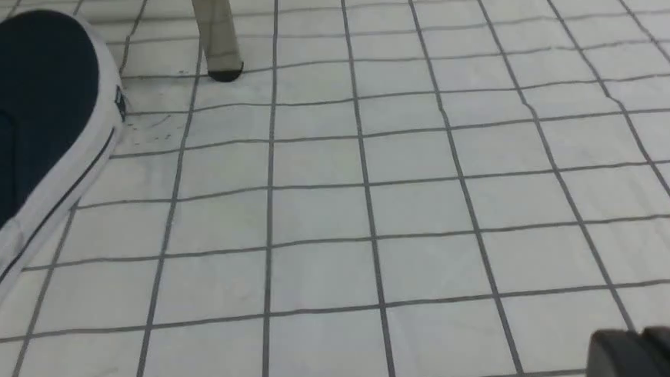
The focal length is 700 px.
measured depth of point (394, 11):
49.1 cm
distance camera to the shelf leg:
40.4 cm
